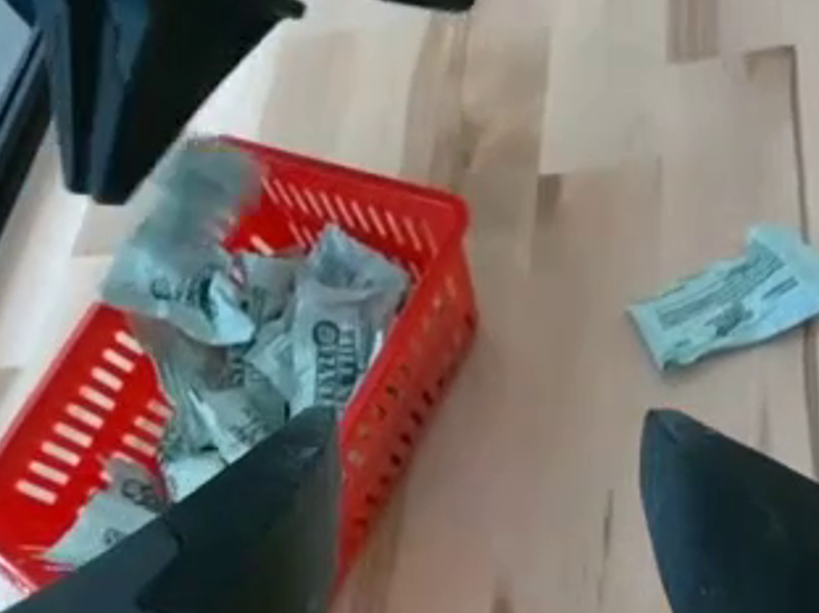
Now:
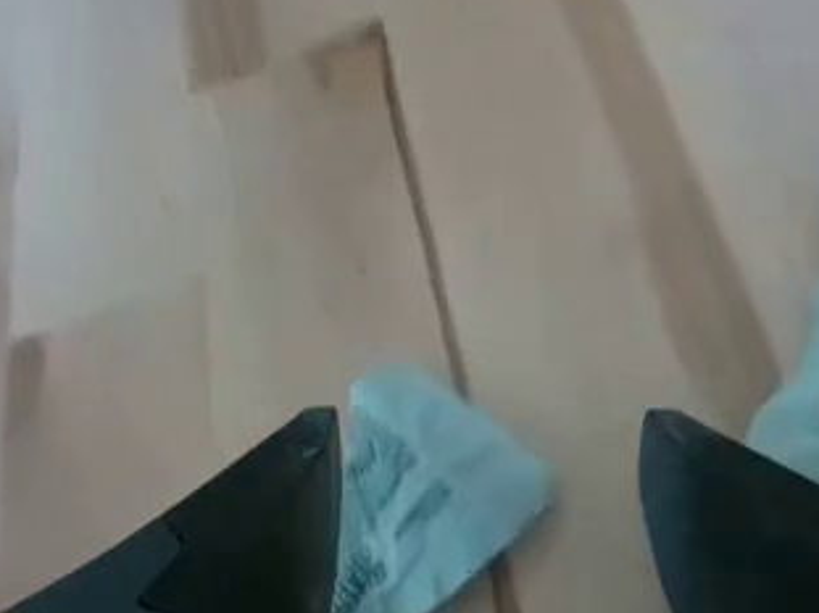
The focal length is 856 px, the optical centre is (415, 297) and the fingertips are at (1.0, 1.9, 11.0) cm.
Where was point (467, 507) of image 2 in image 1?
[804, 291]
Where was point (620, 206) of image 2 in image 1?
out of view
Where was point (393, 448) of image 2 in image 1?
[771, 258]
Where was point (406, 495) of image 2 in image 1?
[774, 280]
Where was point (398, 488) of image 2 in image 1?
[771, 276]
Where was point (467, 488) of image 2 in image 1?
[806, 283]
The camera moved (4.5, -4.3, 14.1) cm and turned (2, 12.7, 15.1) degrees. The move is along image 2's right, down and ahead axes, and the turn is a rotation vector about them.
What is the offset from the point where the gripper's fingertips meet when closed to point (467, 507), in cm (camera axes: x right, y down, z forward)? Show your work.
In image 1: (804, 291)
Lens distortion: small
With the camera's turn undone = (804, 291) rotated by (-2, -12.7, -15.1) degrees = (585, 250)
Disparity in y = 250 - 507 = -257 px
Pixels from centre = 250 - 297 = -47 px
Depth = (focal length * move down - pixels from centre * move ahead) / disparity = (856 * (-4.3) - (-47) * 14.1) / (-257) = (-3680.8 - (-662.7)) / (-257) = -3018.1 / (-257) = 11.7 cm
Right of the camera = (x - centre x) * depth / focal length = (467 - 415) * 11.7 / 856 = 0.7 cm
Down from the camera = (y - centre y) * depth / focal length = (507 - 297) * 11.7 / 856 = 2.9 cm
From the fingertips = (right, down, depth) - fingertips = (0.7, 2.9, 11.7) - (1.0, 1.9, 11.0) = (-0.3, 1.0, 0.7) cm
Between the fingers? maybe
